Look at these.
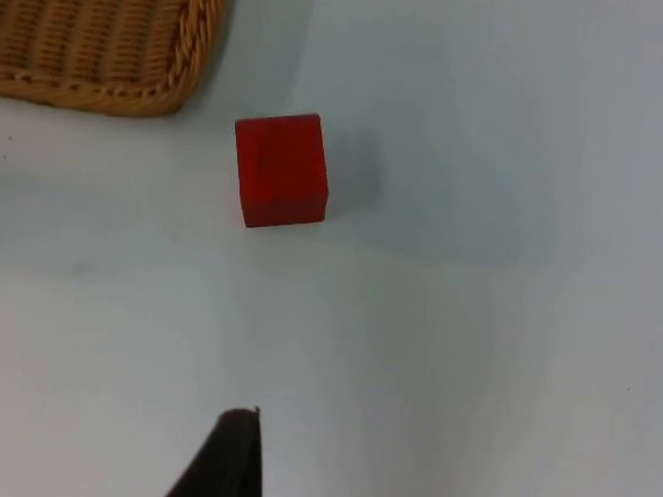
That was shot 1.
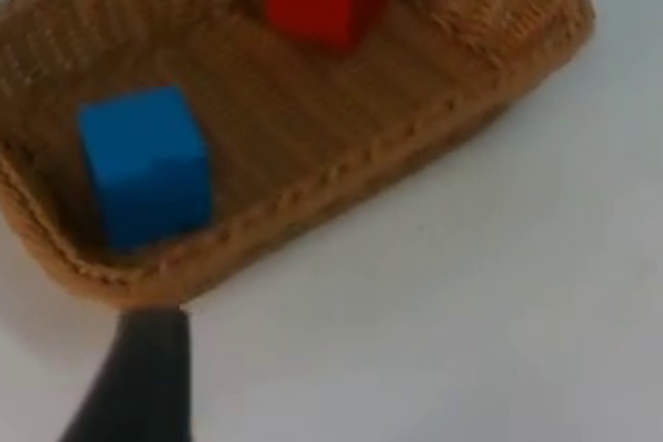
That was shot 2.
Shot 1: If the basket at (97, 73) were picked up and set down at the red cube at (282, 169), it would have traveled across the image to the right.
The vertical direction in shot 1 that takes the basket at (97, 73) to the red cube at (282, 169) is down.
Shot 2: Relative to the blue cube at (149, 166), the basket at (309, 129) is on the right in the image.
